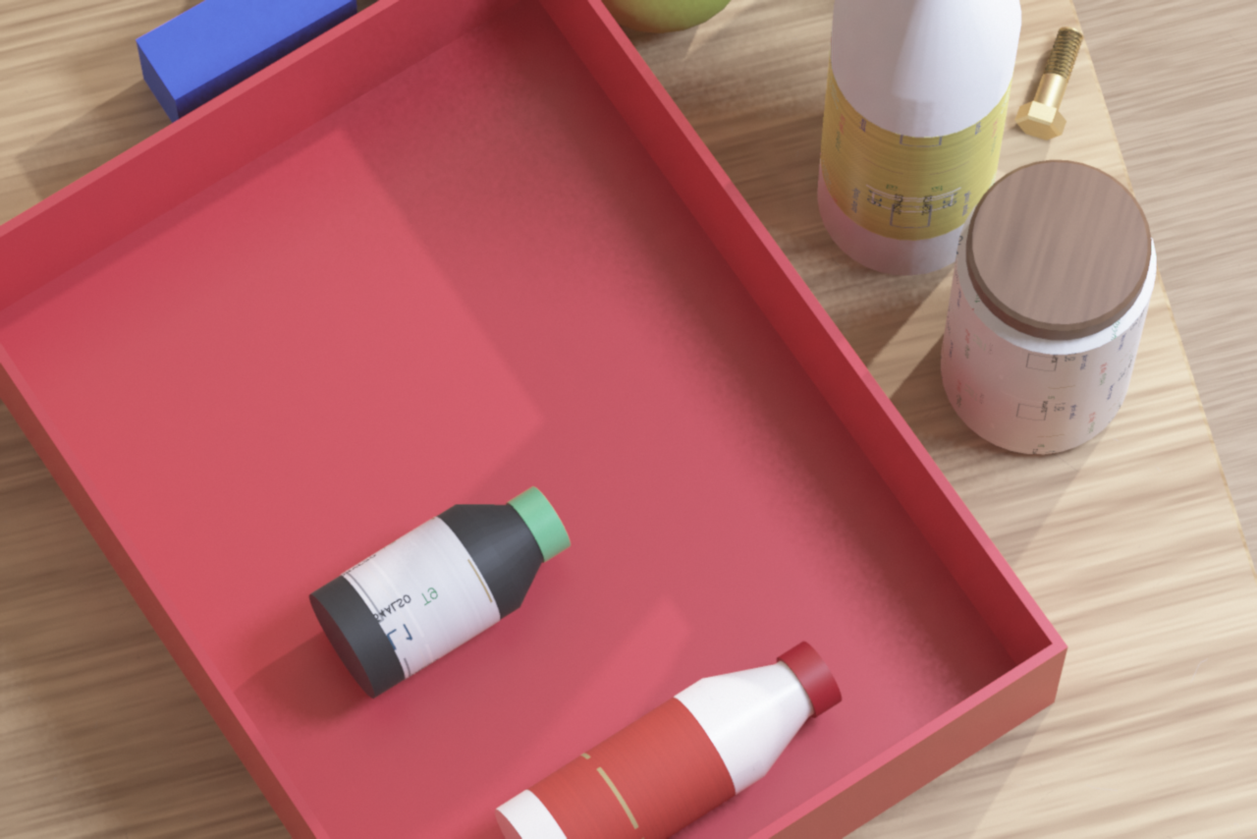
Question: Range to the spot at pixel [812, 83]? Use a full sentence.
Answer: The spot at pixel [812, 83] has a depth from the camera of 2.41 metres.

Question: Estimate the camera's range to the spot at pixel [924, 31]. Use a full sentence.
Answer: The estimated depth of the spot at pixel [924, 31] from the camera is 2.17 metres.

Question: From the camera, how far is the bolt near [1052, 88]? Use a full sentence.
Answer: Measured from the camera, the bolt near [1052, 88] is 2.39 metres away.

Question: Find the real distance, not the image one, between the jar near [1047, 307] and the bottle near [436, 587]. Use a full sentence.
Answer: Going straight from the jar near [1047, 307] to the bottle near [436, 587] covers 0.28 metres.

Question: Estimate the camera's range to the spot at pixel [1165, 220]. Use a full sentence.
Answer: In this image, the depth of the spot at pixel [1165, 220] is roughly 3.22 metres.

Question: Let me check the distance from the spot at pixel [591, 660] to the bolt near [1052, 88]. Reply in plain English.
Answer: Straight-line distance, the spot at pixel [591, 660] to the bolt near [1052, 88]: 0.33 metres.

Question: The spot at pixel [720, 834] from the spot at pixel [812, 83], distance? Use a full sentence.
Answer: A straight line from the spot at pixel [720, 834] to the spot at pixel [812, 83] would be 0.35 metres long.

